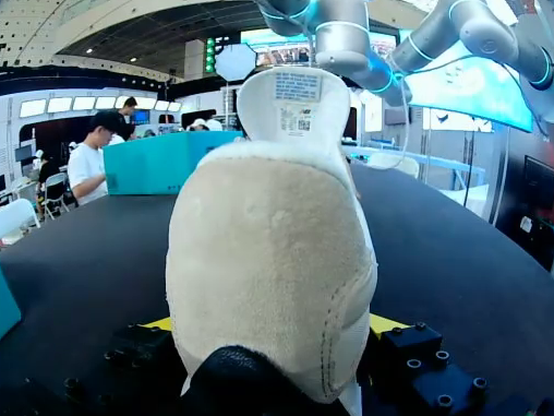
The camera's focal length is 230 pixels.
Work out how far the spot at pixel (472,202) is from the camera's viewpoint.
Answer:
55.1 inches
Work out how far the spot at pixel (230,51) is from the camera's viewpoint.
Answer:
169.2 inches
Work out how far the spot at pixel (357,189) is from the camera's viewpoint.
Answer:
21.3 inches
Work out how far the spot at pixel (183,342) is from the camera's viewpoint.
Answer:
2.3 inches
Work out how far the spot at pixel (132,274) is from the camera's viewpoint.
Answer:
7.7 inches
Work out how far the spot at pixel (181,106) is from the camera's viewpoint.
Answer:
258.8 inches
